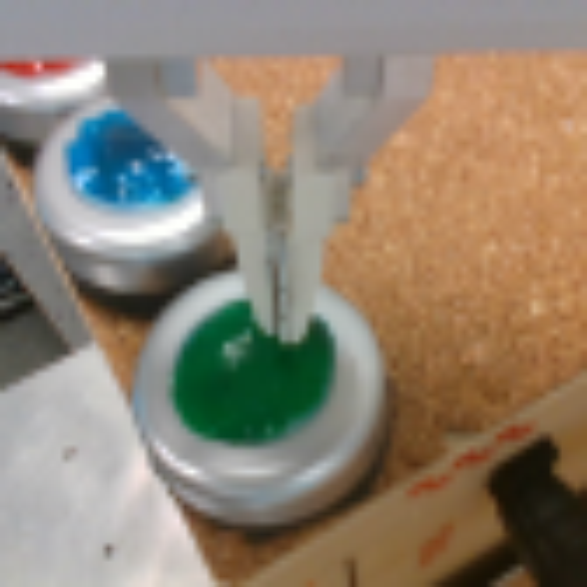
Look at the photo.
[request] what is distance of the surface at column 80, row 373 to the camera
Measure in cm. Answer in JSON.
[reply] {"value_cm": 72.6}
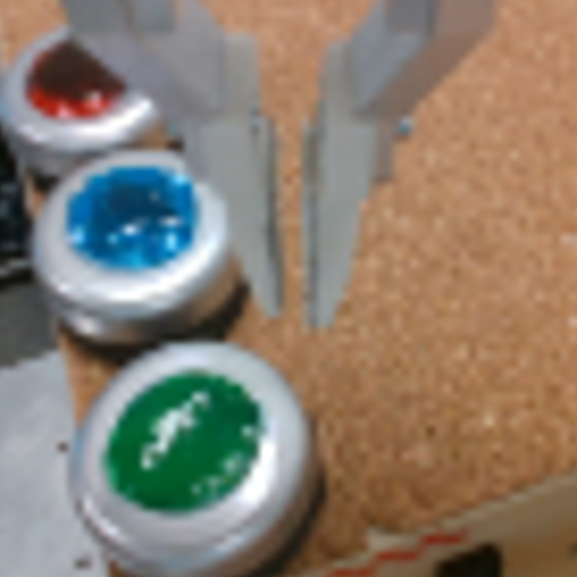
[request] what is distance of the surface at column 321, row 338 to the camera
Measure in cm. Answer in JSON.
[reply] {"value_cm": 30.0}
